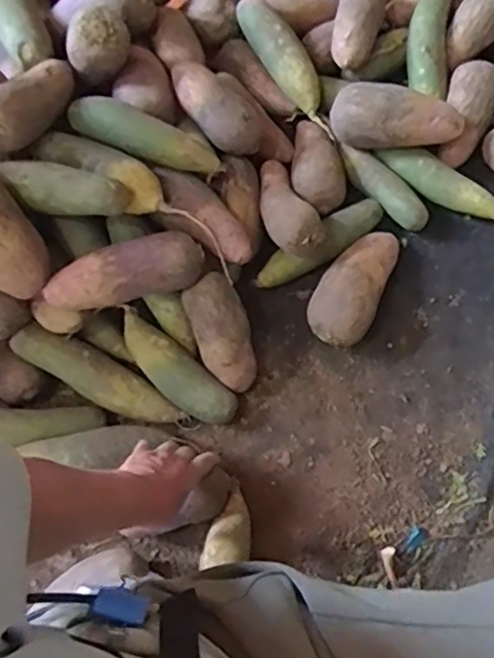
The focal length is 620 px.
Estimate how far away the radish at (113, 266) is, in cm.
73.8
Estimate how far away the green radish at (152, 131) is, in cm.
78.6
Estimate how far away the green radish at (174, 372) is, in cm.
78.6
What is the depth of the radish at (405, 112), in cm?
85.5
